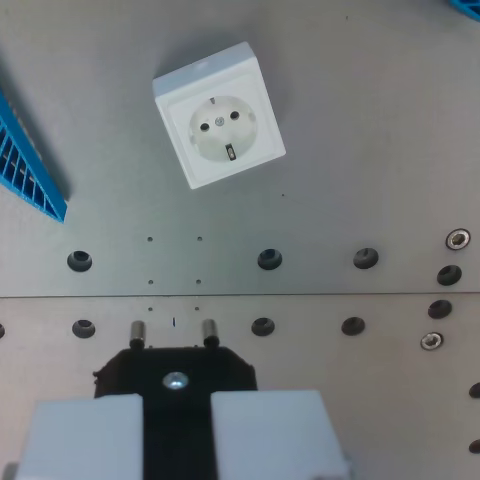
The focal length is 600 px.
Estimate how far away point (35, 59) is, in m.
0.378
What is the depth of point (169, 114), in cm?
34.7
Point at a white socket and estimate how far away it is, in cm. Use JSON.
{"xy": [214, 105], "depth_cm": 35.6}
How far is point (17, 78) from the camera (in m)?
0.383
